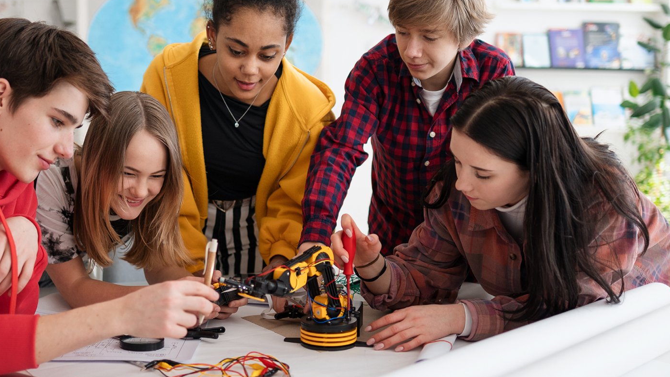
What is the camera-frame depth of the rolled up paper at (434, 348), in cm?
120.3
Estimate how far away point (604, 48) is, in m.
4.55
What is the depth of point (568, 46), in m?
4.52
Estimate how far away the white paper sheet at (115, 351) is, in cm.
121.7
